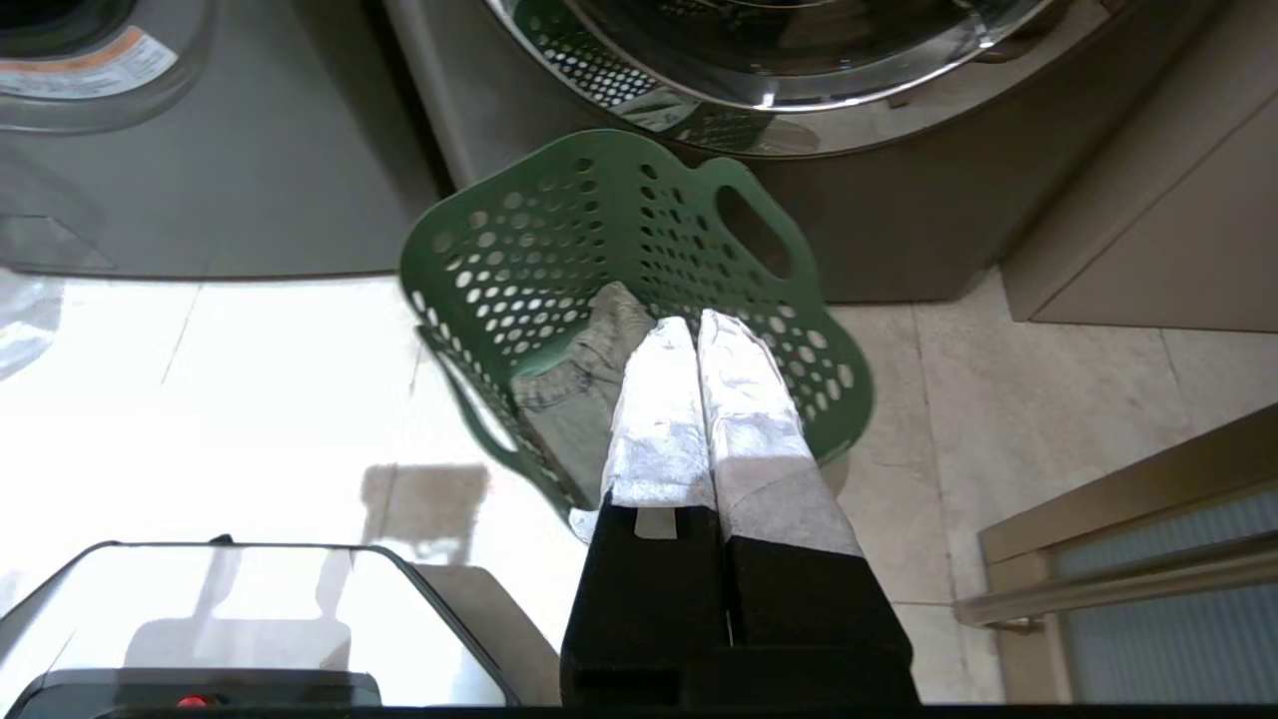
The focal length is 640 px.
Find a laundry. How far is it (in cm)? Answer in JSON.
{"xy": [579, 390], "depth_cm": 79.5}
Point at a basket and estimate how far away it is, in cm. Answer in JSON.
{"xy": [599, 220], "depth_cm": 71.5}
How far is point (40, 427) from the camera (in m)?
0.82
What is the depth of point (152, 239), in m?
0.81
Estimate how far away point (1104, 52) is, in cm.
52.0
